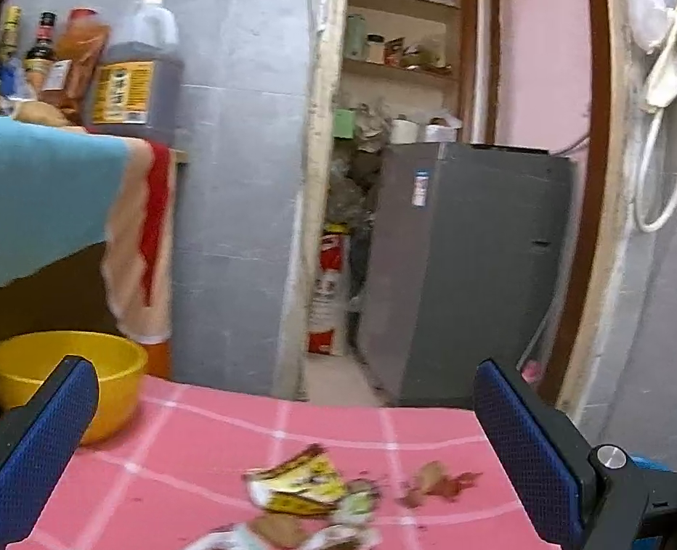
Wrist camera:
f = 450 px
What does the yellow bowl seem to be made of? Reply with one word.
Plastic
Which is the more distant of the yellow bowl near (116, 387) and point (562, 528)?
yellow bowl near (116, 387)
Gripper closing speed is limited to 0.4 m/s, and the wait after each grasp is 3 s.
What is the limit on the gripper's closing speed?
The gripper's closing speed is limited to 0.4 m/s.
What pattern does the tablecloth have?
It is pink with a grid of pale lines.
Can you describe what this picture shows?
Two gripper fingers reach over a table scattered with food scraps and wrappers, with a doorway and a storage area behind it.
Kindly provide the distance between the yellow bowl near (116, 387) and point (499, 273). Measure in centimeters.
117.1
